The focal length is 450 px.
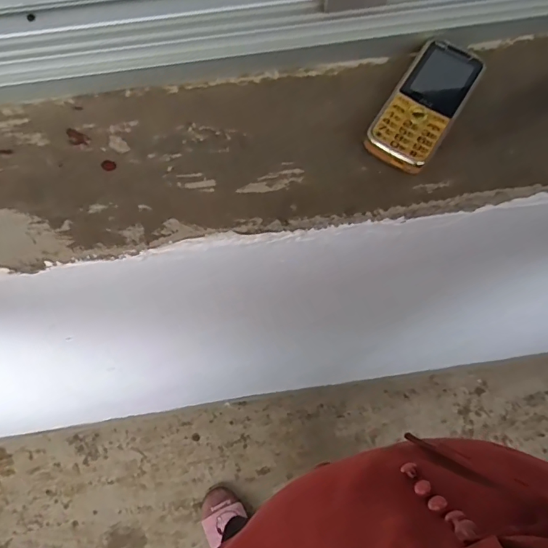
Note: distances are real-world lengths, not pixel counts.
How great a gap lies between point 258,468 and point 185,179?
1.14 m

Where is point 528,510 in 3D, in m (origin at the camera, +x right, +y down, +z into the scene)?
(0.123, 0.115, 0.222)

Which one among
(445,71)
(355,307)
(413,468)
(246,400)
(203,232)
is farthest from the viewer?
(246,400)

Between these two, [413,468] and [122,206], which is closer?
[413,468]

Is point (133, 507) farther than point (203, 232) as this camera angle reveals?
Yes

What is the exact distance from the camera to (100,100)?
1.330ft

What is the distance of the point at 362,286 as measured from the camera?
117.4 cm

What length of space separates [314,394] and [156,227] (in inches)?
47.08

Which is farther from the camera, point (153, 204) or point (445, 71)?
point (445, 71)

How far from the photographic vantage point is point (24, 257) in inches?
14.05

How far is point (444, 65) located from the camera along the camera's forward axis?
16.56 inches

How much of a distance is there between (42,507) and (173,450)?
1.354 feet

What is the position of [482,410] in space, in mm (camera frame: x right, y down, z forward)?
(637, 423, 1418)

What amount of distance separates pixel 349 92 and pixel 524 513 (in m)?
0.35

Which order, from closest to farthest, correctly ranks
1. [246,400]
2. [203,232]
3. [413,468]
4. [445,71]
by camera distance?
[413,468]
[203,232]
[445,71]
[246,400]

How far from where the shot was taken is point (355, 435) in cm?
136.3

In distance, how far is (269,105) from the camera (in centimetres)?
41.9

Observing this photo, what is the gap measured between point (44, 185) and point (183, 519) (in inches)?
46.28

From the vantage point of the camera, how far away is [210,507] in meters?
1.23

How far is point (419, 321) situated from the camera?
3.700 feet

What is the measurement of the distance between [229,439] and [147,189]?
1.12m

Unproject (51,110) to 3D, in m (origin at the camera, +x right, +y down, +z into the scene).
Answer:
(-0.197, -0.144, 0.397)

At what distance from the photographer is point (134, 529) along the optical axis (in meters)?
1.23
